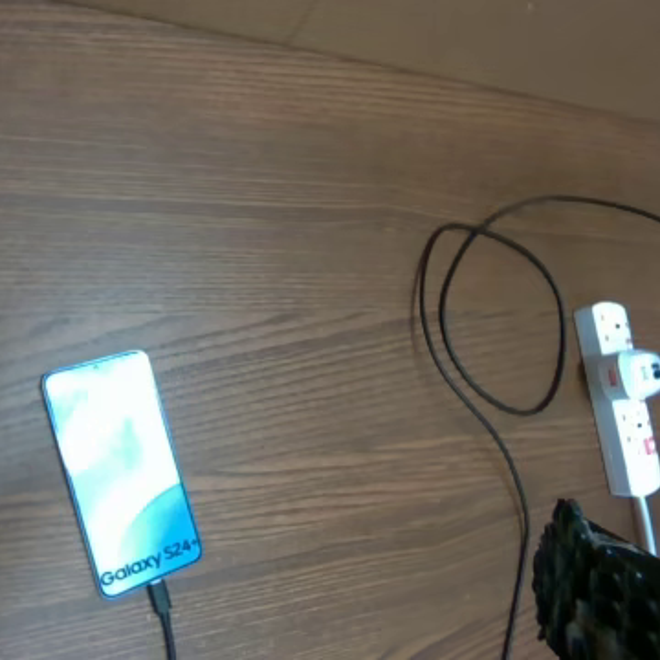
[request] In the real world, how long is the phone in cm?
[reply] Roughly 15.6 cm.
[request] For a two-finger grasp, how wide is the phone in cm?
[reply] Roughly 7.3 cm.
